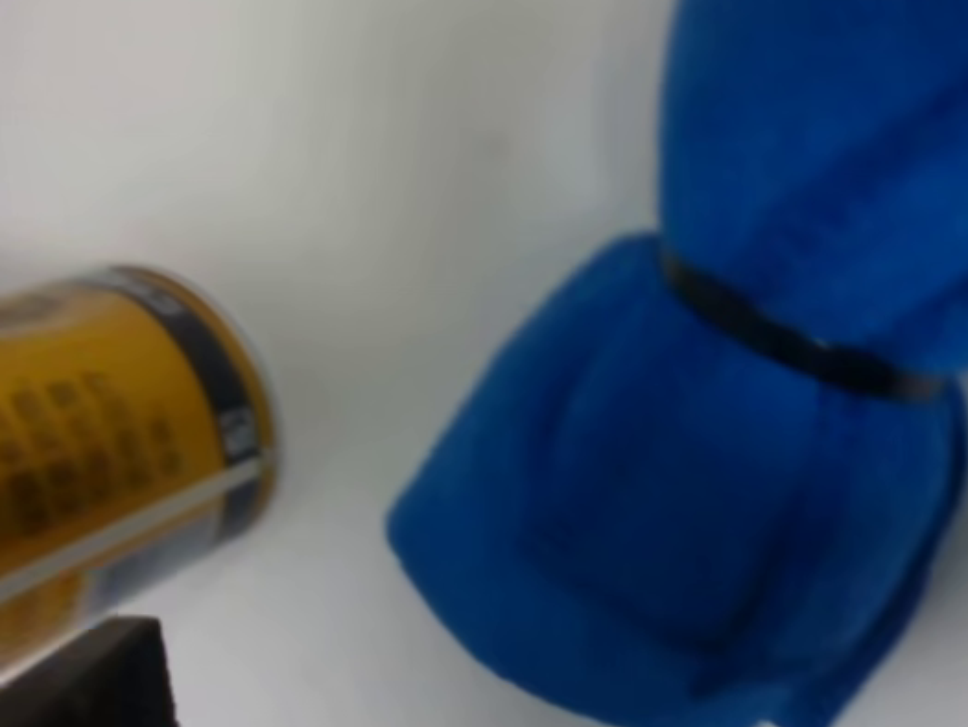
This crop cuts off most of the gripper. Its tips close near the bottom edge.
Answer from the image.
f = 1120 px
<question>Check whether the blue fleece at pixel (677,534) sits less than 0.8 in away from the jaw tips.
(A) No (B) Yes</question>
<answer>(A) No</answer>
